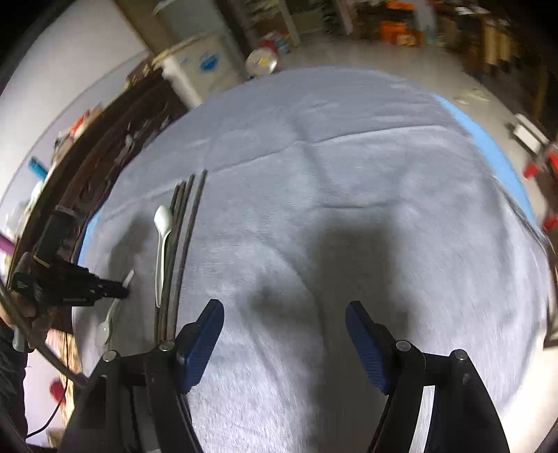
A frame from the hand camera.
The z-distance from the camera to the spot at 460,312 is 4.9 in.
The photo places the spot at 208,235 at a depth of 9.6 in.
The spot at 239,121 has a depth from the camera of 14.0 in.
